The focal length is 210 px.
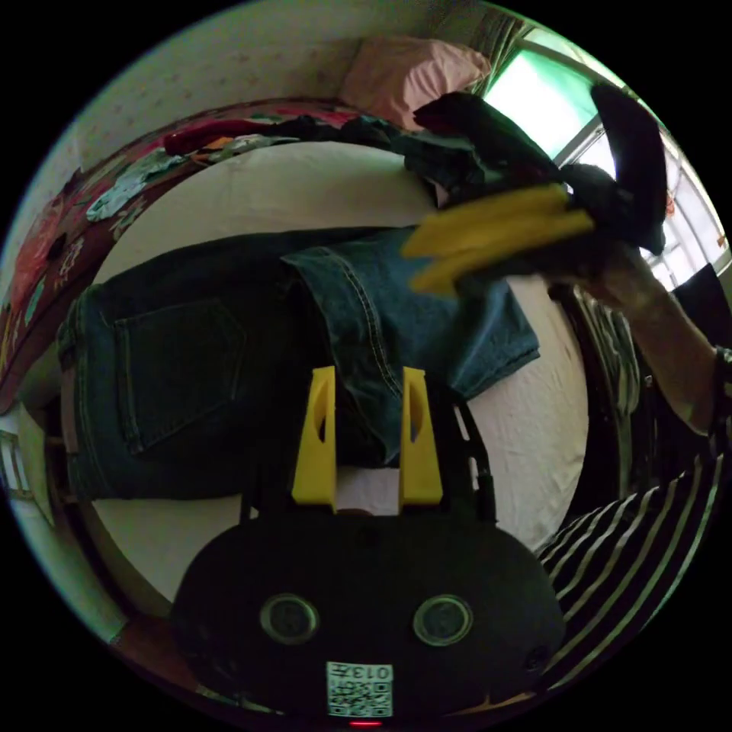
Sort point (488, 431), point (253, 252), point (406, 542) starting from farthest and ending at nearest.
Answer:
point (488, 431), point (253, 252), point (406, 542)

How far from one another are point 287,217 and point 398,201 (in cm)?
26.3

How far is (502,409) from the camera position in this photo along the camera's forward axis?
1.058ft

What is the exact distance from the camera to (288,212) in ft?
1.022

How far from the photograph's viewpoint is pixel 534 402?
13.86 inches

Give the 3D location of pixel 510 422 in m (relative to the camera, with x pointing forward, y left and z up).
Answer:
(0.320, -0.248, -0.088)

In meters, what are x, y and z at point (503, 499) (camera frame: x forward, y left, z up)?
(0.278, -0.226, -0.211)

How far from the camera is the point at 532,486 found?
301mm

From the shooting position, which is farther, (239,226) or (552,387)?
(552,387)

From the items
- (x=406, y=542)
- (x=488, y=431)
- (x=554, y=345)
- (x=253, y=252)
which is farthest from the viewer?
(x=554, y=345)

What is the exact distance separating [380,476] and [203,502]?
0.724 ft

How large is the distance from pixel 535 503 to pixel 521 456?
0.391 feet

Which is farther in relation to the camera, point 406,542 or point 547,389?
point 547,389

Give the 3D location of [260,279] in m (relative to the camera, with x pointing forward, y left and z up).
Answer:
(0.227, 0.132, 0.113)

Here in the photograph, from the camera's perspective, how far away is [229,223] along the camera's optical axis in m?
0.275

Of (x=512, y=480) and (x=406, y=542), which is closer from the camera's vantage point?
(x=406, y=542)

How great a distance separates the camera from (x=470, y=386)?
0.273 meters

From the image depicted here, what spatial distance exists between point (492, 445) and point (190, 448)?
1.314ft

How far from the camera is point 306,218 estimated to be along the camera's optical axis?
1.042 feet

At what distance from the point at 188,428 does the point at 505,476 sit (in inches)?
17.52

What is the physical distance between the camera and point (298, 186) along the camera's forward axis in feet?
1.111

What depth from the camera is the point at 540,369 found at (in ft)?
1.259

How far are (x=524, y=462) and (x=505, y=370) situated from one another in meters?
0.184
